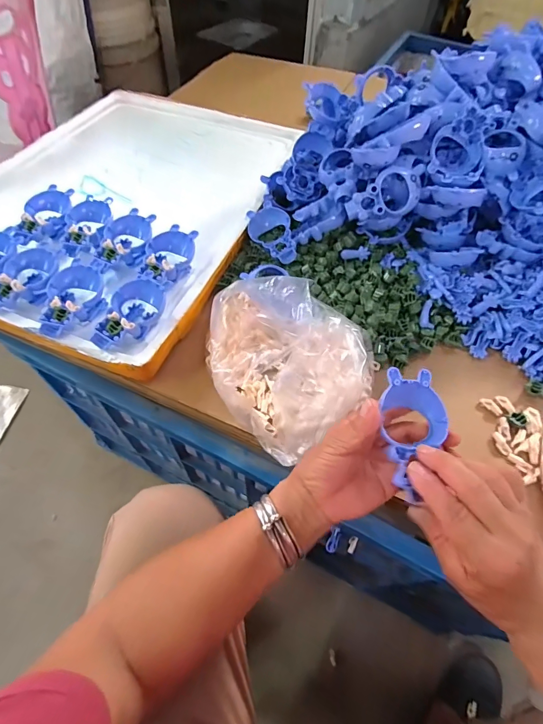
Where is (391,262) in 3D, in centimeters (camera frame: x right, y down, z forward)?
(16.7, -13.8, 52.1)

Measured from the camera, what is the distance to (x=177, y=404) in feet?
1.44

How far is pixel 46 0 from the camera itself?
96.4 centimetres

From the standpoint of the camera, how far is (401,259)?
0.52 meters

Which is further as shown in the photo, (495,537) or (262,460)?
(262,460)

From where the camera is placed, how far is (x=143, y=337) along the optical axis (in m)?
0.43

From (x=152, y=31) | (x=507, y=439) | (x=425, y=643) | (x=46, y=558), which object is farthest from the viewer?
(x=152, y=31)

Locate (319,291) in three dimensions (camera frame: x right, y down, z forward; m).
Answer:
(0.062, -0.092, 0.491)

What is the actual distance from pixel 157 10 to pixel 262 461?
174.9 cm

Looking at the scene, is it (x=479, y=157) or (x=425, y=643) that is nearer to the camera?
(x=479, y=157)

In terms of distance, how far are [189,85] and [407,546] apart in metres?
1.01

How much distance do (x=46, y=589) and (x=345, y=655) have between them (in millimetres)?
589

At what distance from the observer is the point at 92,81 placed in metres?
1.13

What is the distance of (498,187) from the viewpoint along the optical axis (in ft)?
1.54

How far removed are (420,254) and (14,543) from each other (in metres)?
0.89

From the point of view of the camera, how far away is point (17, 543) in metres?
0.73

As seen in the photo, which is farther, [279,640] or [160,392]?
[279,640]

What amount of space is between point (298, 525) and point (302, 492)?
0.03 metres

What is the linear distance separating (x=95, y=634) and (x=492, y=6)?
1.29 metres

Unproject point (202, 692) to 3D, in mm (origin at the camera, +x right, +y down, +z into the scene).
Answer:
(-59, 283, 322)

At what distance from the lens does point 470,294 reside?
47.3cm

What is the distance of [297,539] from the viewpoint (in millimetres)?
315

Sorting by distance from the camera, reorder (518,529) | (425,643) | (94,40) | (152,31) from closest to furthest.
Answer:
(518,529), (425,643), (94,40), (152,31)
